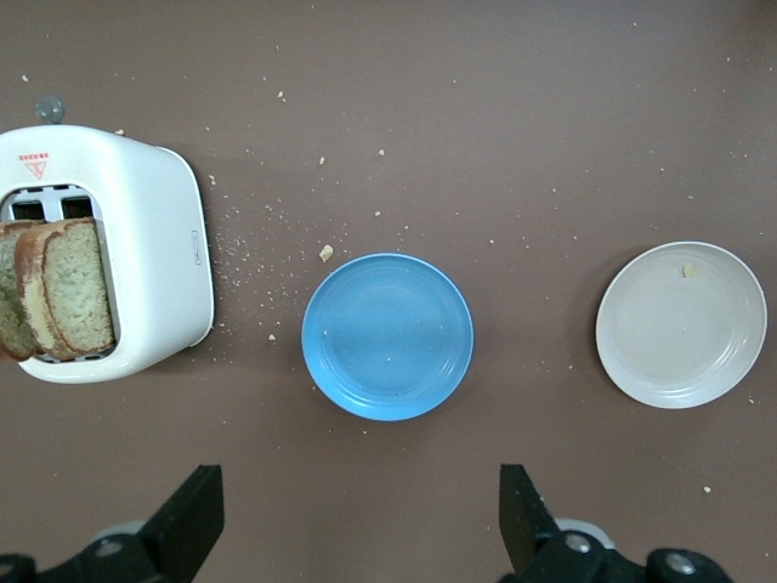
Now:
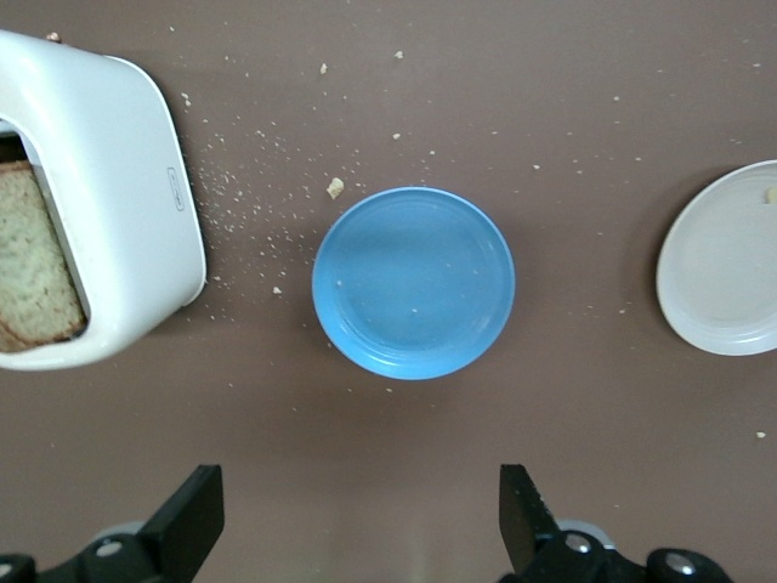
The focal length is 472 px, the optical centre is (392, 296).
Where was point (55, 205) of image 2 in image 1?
[107, 250]
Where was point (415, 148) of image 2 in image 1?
[393, 224]
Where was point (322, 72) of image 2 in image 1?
[320, 163]
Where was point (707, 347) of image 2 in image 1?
[646, 401]
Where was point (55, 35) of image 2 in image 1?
[121, 131]
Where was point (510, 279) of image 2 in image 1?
[470, 334]
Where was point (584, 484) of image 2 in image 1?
hidden
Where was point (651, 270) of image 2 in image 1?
[592, 330]
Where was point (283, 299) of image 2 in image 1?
[276, 345]
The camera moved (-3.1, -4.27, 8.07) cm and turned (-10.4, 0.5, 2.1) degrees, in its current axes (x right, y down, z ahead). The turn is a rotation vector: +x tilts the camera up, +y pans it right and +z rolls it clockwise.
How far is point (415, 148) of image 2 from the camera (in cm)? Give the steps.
In image 1: (393, 224)
Lens distortion: small
With the camera's turn undone = (393, 224) rotated by (10.4, -0.5, -2.1) degrees = (384, 133)
Parallax in x = 384 − 415 = -31 px
Pixels from centre = 384 − 392 = -8 px
Depth = (focal length × move right − pixels from centre × move ahead) / parallax = (472 × (-3.1) − (-8) × 8.07) / (-31) = (-1463.2 − (-64.56)) / (-31) = -1398.64 / (-31) = 45.1 cm
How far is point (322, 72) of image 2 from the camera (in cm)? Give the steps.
In image 1: (320, 163)
Lens distortion: small
With the camera's turn undone = (320, 163) rotated by (10.4, -0.5, -2.1) degrees = (304, 67)
Parallax in x = 304 − 322 = -18 px
Pixels from centre = 304 − 392 = -88 px
Depth = (focal length × move right − pixels from centre × move ahead) / parallax = (472 × (-3.1) − (-88) × 8.07) / (-18) = (-1463.2 − (-710.16)) / (-18) = -753.04 / (-18) = 41.8 cm
